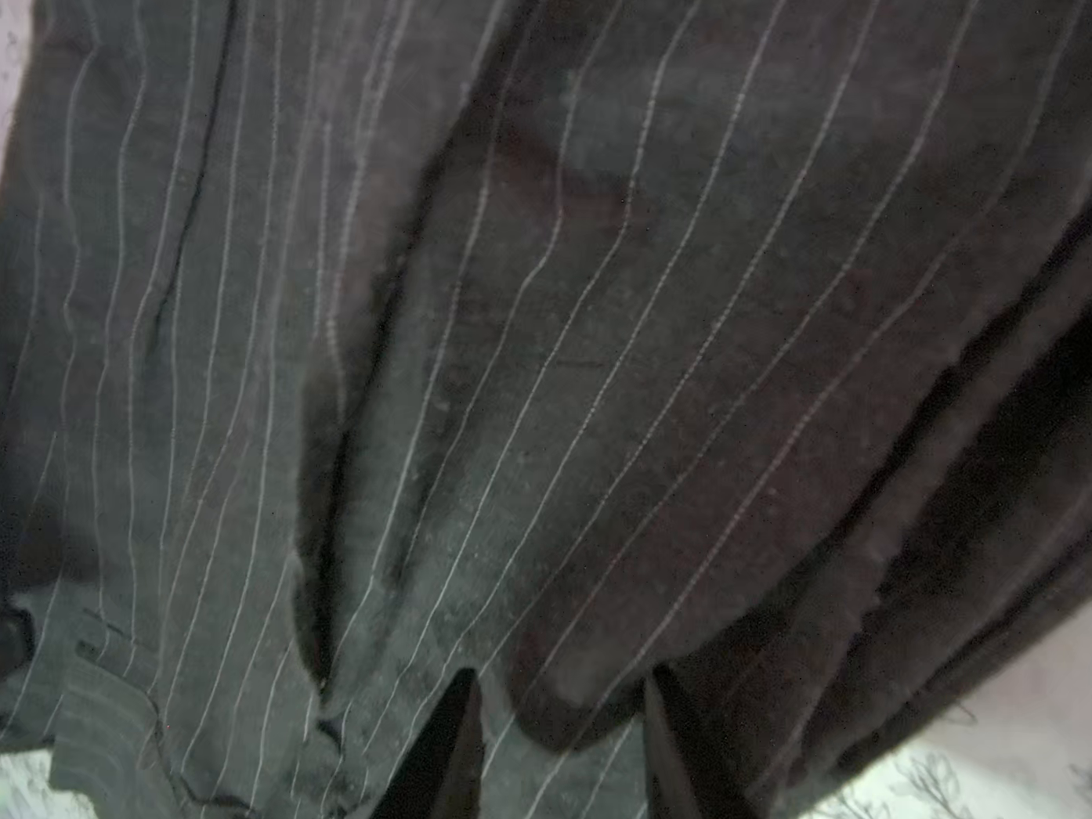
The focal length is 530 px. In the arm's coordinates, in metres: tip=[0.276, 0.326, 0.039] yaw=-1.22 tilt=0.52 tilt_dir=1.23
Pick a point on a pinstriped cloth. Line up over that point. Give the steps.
Pinstriped cloth: at (573, 316)
Spot straight below the gripper: (573, 674)
Gap right in the image ≈ -0.001 m
Gap up in the image ≈ 0.064 m
Image right, in the arm's axes = (cos(yaw), sin(yaw)) = (cos(-1.22), sin(-1.22)) = (0.344, -0.939)
Image up, in the arm's axes = (-sin(yaw), cos(yaw)) = (0.939, 0.344)
Move = gap right × image right + gap up × image up = -0.001 × (0.344, -0.939) + 0.064 × (0.939, 0.344) = (0.060, 0.023) m
Target = tip + move = (0.276, 0.326) + (0.060, 0.023) = (0.336, 0.349) m
Length of the move = √(0.060² + 0.023²) = 0.064 m
Lined up to begin with (within 0.02 m)? 0.064 ≥ 0.02, so no
